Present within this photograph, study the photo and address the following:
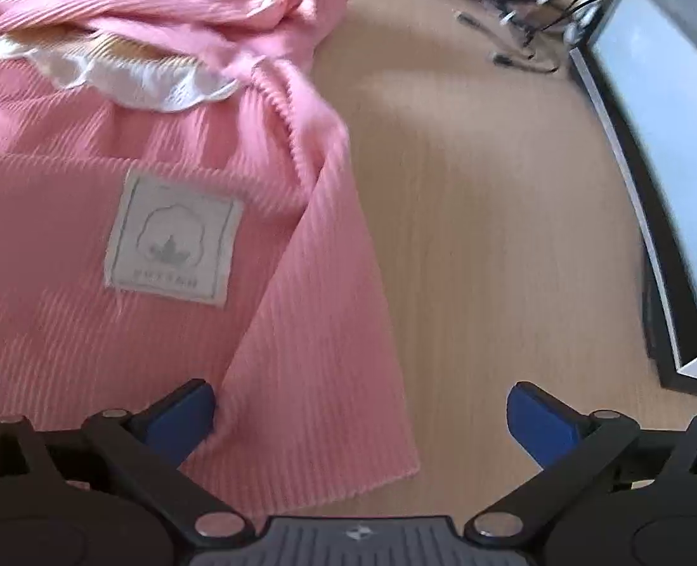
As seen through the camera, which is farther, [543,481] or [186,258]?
[186,258]

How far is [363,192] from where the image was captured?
23.5 centimetres

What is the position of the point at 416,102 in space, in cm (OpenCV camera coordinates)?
(4.4, -11.9, 29.4)

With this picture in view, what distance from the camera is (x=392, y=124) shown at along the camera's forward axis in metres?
0.27

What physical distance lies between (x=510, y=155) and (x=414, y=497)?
0.731 feet

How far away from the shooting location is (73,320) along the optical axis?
0.428 ft

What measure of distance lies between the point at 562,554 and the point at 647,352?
232 millimetres

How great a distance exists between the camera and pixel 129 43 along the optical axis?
21.4 cm

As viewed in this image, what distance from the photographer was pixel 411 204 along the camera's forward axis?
0.24m

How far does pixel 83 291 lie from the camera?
136mm

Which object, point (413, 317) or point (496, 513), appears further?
point (413, 317)

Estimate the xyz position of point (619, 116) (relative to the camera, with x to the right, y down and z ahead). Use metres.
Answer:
(0.214, -0.132, 0.314)

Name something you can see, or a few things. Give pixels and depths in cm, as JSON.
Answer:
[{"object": "square white label", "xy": [172, 241], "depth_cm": 15.2}]

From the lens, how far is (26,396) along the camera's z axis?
116mm

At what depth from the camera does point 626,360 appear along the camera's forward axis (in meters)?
0.22

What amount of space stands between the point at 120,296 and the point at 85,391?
33 millimetres

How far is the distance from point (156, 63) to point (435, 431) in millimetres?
220

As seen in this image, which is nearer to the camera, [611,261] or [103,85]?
[103,85]
